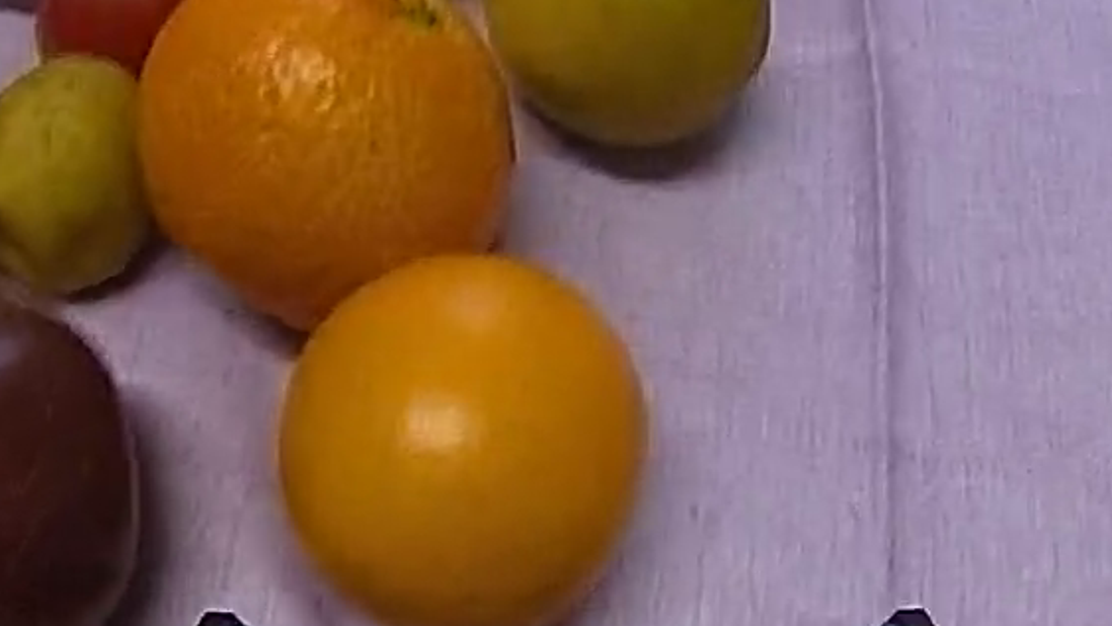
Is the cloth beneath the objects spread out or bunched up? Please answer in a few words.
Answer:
Spread out, with a crease
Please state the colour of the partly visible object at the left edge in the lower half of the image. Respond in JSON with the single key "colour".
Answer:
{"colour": "dark brown"}
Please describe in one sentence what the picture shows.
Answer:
The picture shows several rounded, fruit-like objects in orange, yellow-green, red and dark brown resting on a pale purplish cloth, with two dark tips visible at the bottom edge.
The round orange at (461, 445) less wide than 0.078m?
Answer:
Yes
